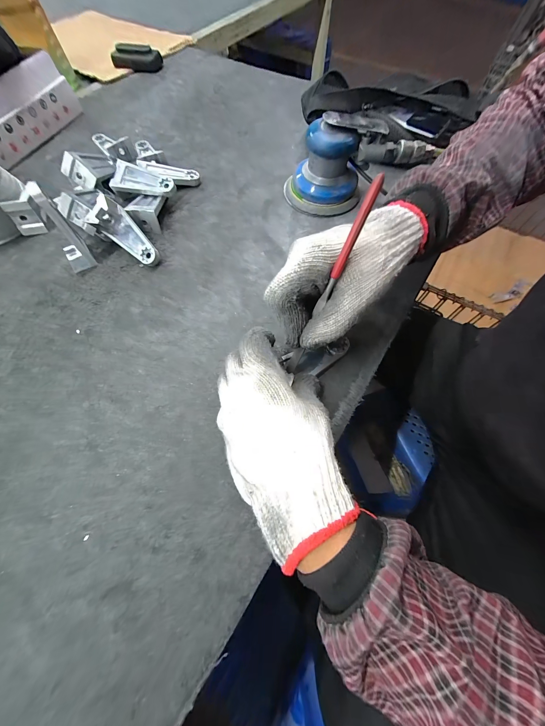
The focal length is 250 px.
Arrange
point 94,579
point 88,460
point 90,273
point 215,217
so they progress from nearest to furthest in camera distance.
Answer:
1. point 94,579
2. point 88,460
3. point 90,273
4. point 215,217

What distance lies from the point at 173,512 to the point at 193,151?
1.873ft

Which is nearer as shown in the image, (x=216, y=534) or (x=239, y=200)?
(x=216, y=534)

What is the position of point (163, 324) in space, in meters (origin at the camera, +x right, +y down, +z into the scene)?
(-0.134, -0.047, 0.301)

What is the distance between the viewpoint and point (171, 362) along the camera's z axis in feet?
0.920

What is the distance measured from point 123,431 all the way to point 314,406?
19.6 cm

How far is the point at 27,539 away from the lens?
0.214 metres

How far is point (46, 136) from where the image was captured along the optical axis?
45.6cm

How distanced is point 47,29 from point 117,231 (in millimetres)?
581

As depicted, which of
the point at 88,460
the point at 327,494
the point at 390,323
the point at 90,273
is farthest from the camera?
the point at 90,273

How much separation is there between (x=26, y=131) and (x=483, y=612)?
82.8 cm

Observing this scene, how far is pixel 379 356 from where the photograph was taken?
282mm

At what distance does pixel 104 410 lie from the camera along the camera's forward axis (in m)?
0.259

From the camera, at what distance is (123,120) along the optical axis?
485 mm

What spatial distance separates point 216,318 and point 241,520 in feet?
0.714

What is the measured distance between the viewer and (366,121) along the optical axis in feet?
1.049

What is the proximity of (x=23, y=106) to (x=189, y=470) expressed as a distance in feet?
2.176

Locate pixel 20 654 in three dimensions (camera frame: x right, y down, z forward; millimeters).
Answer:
(-190, 220, 185)

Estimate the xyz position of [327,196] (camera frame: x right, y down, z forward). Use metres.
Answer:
(0.081, -0.245, 0.362)

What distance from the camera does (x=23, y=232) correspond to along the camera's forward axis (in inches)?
14.01

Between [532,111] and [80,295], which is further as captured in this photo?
[80,295]

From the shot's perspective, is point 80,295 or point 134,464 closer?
point 134,464

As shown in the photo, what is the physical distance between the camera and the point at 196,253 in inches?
13.78
